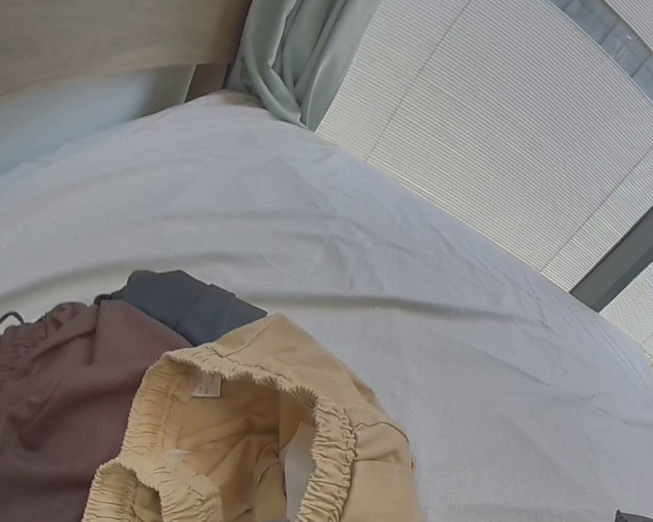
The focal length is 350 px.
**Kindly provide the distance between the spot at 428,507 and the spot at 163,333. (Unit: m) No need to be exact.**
0.30 m

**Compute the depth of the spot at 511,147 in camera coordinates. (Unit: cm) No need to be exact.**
112 cm

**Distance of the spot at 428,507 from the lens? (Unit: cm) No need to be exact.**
29 cm

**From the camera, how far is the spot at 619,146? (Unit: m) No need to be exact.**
0.99 m

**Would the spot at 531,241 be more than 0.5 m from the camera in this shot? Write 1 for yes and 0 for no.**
1

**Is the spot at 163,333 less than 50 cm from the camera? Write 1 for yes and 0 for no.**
1

